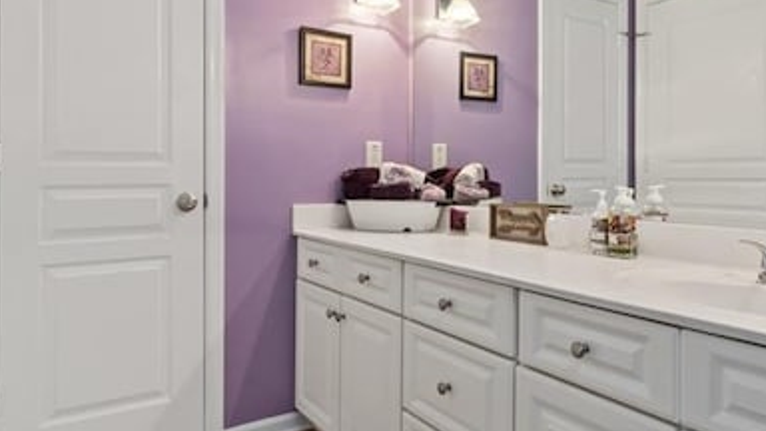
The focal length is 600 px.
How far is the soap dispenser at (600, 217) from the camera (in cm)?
170.9
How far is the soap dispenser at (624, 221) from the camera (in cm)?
165.6
